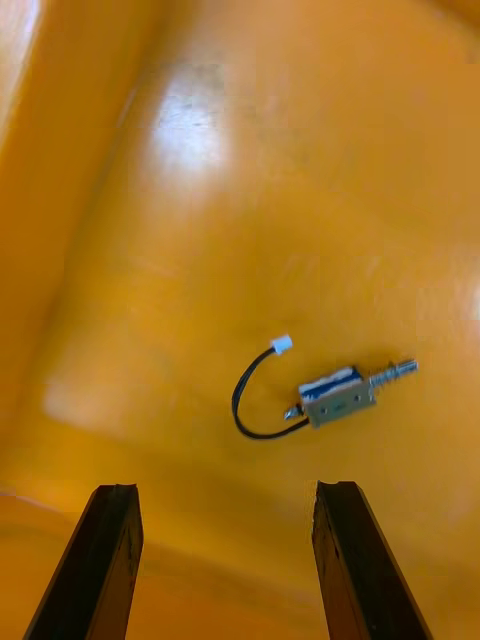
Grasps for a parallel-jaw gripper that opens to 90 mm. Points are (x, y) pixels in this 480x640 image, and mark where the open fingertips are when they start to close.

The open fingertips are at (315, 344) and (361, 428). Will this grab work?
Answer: Yes

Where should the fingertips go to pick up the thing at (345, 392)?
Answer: [[345, 346], [369, 412]]

